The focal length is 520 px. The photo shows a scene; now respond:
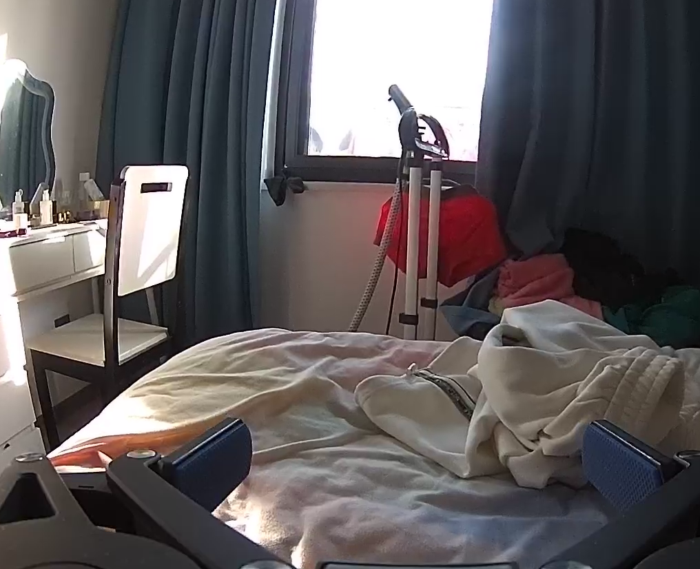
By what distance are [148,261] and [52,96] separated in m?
0.781

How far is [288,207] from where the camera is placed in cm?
192.5

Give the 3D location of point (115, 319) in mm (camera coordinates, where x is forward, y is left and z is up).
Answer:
(1307, 647, -91)

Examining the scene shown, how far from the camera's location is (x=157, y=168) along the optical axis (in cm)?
134.3

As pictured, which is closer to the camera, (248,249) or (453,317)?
(453,317)

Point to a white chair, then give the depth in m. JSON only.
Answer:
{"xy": [138, 262], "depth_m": 1.371}

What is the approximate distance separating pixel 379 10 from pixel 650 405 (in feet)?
6.096

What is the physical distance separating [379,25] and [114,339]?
145.8 cm

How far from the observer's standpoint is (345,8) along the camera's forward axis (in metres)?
1.839

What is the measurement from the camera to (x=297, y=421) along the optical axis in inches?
22.03

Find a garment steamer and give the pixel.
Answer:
[421, 227]

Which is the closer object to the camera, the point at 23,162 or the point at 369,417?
the point at 369,417

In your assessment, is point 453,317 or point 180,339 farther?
point 180,339

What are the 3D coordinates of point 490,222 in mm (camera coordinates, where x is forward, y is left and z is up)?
(1421, -396, 177)

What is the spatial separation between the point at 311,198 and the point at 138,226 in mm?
741

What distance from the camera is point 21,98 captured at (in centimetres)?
142.0

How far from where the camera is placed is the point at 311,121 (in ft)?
6.438

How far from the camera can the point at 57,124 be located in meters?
1.666

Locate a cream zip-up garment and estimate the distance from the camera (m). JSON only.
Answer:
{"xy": [541, 396], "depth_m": 0.452}

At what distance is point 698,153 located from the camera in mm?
1508
